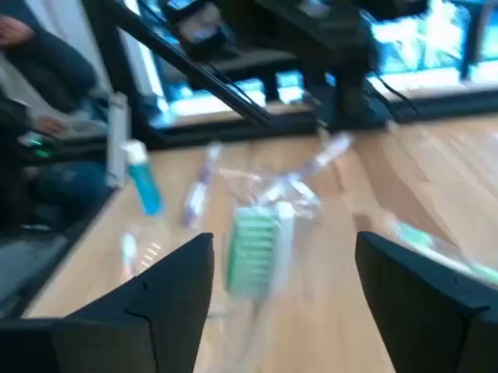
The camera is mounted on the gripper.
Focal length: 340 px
The approach-axis offset between the TCP and the blue white-capped tube at (140, 170) is 282 millimeters.
The side offset from the fingertips to the blue white-capped tube at (140, 170) works out to 150 millimeters left.
The straight-line distance between the gripper tips and the toothbrush at (195, 201) is 337 millimeters.
